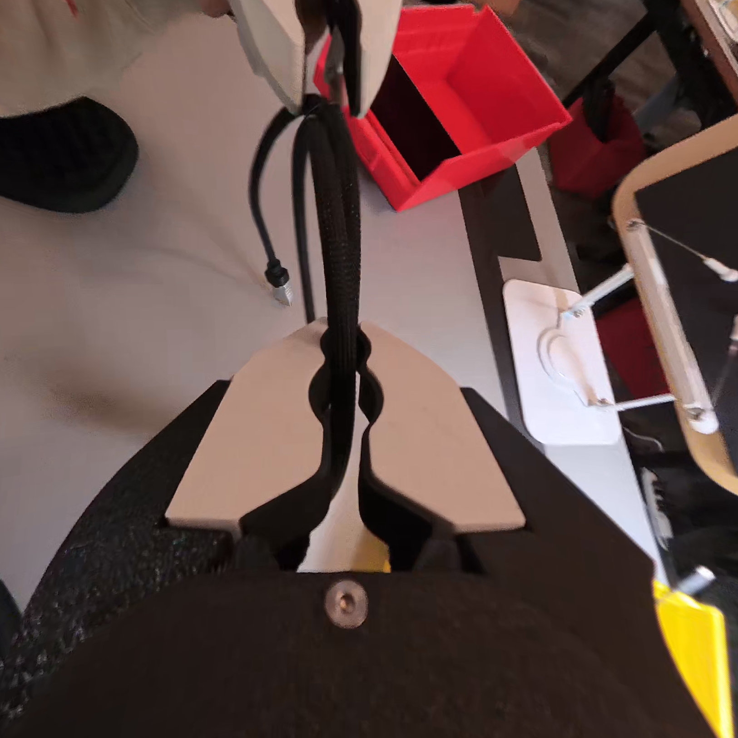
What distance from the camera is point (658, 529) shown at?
1.470 meters

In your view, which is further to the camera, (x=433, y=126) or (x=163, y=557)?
(x=433, y=126)

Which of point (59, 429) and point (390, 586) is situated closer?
point (390, 586)

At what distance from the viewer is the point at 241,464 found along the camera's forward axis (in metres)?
0.073

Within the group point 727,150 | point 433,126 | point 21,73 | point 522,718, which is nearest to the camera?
point 522,718

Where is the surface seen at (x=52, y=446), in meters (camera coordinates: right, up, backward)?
(-0.242, -0.058, -0.269)

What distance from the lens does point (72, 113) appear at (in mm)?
314

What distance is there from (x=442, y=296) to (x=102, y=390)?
376 mm

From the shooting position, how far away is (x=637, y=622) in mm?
57

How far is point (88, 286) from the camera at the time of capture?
303 millimetres

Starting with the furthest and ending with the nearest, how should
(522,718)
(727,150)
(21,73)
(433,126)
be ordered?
1. (433,126)
2. (727,150)
3. (21,73)
4. (522,718)

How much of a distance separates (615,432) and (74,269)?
65.5 centimetres

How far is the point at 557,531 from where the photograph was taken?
67 millimetres

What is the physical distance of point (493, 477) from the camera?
75 mm

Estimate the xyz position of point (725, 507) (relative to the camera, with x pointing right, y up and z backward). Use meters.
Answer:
(1.513, -0.579, -1.695)

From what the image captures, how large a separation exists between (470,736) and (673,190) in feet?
1.602

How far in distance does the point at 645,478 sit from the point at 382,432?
5.932 ft

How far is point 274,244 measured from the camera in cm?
38.8

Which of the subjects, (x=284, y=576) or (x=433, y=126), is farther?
(x=433, y=126)

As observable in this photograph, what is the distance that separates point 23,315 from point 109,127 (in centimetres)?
19.8

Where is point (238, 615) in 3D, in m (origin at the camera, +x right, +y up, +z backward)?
(-0.017, -0.032, -0.049)

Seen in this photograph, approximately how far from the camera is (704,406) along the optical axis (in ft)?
1.091

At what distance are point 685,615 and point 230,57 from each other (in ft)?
2.564
